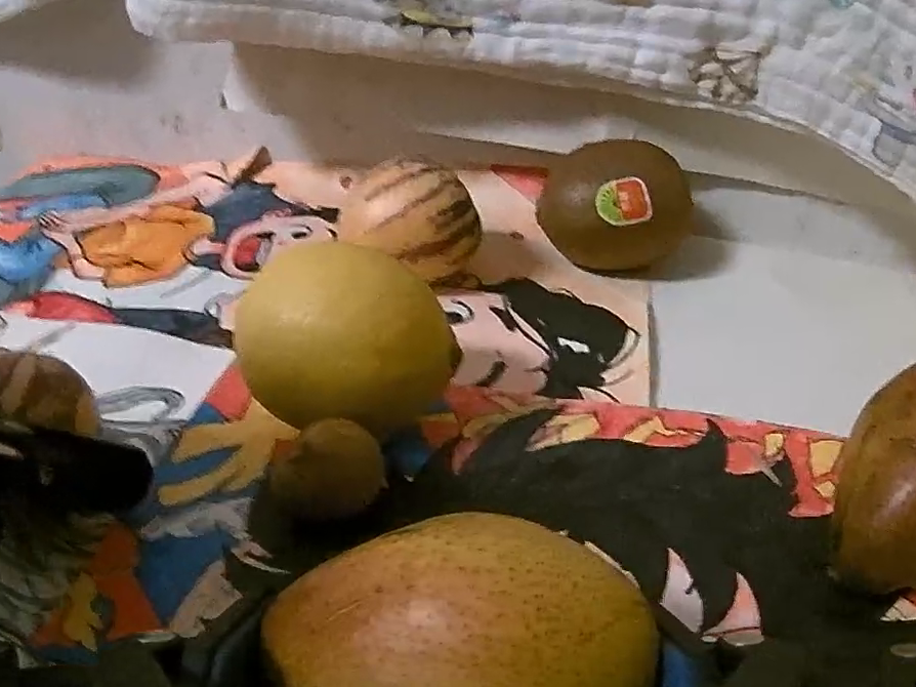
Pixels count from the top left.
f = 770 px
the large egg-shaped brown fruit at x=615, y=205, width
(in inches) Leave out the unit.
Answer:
2.5
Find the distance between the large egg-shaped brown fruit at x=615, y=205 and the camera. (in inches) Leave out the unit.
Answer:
11.2
